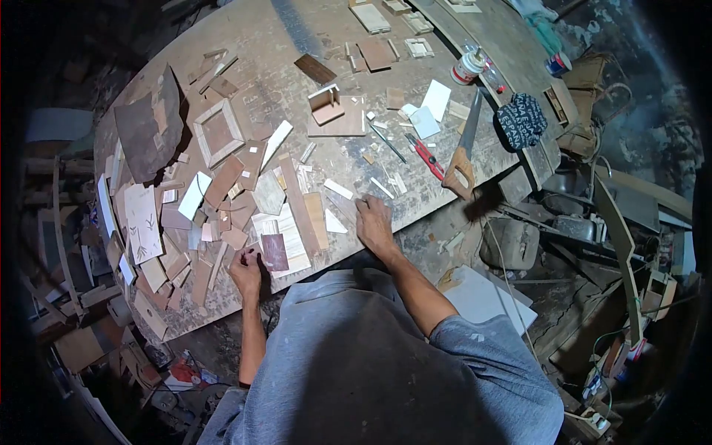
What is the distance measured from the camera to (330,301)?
1.168 feet

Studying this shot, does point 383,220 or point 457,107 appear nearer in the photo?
point 383,220

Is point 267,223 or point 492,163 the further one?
point 492,163

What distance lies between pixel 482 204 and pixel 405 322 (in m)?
1.397

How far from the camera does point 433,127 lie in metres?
0.630

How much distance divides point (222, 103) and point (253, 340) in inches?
25.89

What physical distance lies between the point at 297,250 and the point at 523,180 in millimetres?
834

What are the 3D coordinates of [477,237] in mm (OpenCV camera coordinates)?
(808, 119, 1480)

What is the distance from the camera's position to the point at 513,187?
2.325 feet

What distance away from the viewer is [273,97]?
58.5 centimetres

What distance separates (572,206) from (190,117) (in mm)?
2048

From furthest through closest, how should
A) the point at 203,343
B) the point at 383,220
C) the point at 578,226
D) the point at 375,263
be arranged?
the point at 203,343 > the point at 578,226 > the point at 375,263 > the point at 383,220

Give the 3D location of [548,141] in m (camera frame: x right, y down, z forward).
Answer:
(0.794, -0.340, 0.692)

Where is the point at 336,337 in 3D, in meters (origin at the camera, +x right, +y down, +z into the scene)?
(-0.037, 0.155, 0.273)

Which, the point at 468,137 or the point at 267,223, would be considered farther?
the point at 468,137

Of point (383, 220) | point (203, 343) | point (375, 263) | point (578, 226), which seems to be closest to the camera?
point (383, 220)

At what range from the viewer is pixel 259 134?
0.581 metres

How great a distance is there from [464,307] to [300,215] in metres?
1.129

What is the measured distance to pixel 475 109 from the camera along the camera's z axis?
65.7 cm

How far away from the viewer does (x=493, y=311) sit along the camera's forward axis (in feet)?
3.431

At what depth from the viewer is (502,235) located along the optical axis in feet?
4.106

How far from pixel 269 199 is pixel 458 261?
4.489 ft

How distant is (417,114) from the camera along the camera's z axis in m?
0.621
